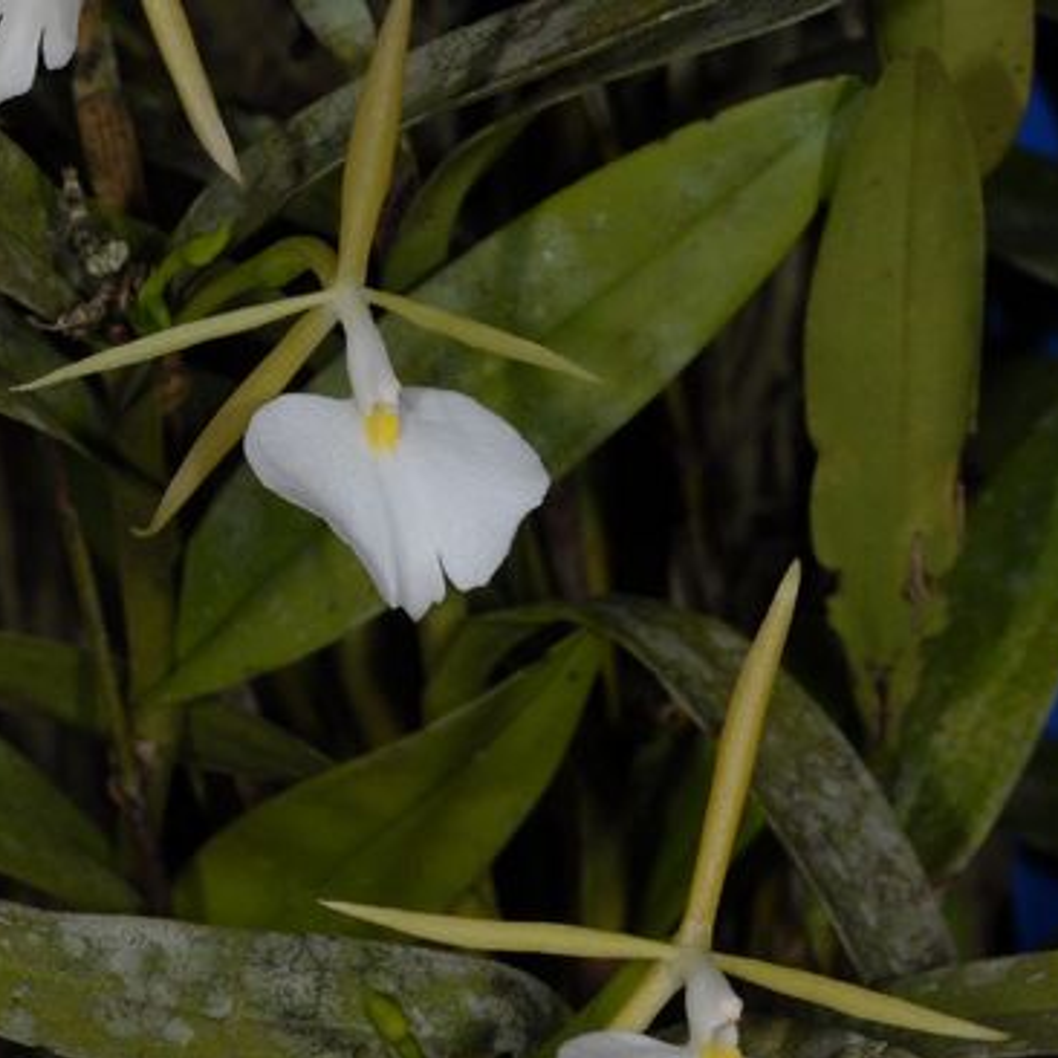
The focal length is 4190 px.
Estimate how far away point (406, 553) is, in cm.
55.2
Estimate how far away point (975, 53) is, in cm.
68.8
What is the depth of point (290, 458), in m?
0.55
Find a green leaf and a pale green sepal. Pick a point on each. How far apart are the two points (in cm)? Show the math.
Green leaf: pixel (169, 992), depth ~ 59.3 cm
Pale green sepal: pixel (177, 339), depth ~ 55.2 cm
Gap in the image plane ~ 8.9 cm
Depth gap = 59.3 - 55.2 = 4.1 cm
Distance = sqrt(gap in the image plane**2 + depth gap**2) = sqrt(8.9**2 + 4.1**2) = 9.8 cm
